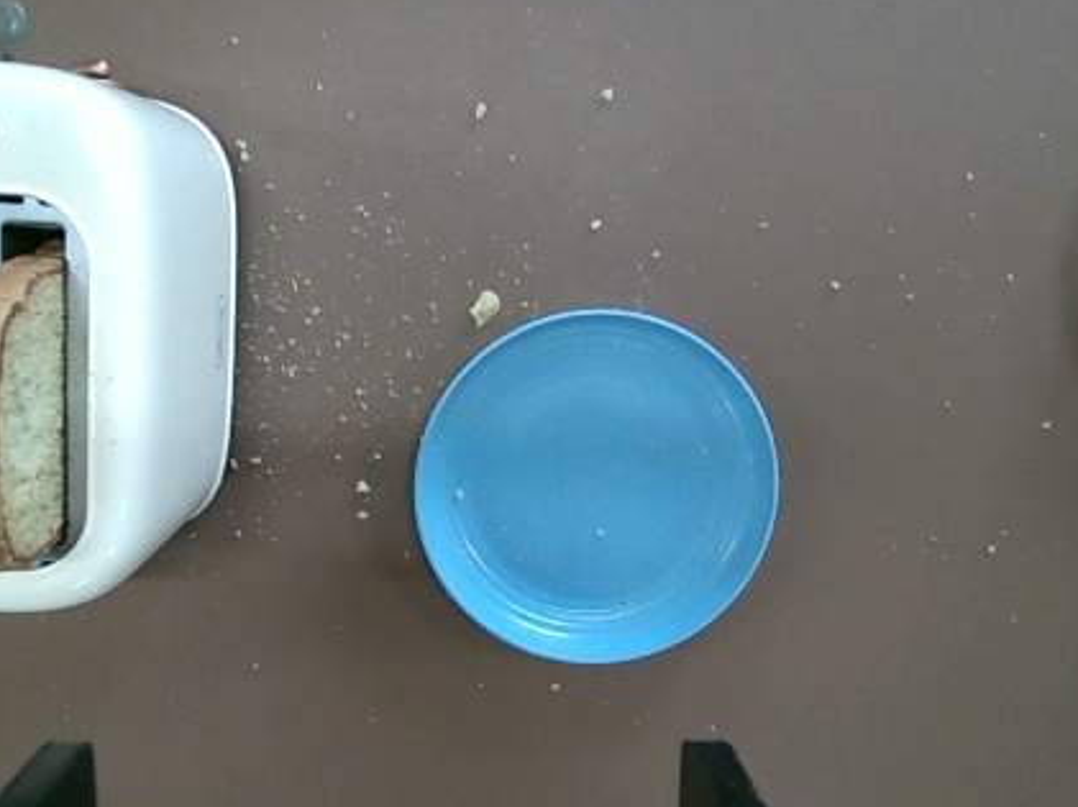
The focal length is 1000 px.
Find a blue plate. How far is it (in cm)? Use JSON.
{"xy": [595, 464], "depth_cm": 55.4}
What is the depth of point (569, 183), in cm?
53.6
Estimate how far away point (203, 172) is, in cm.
47.0
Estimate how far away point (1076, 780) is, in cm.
58.9
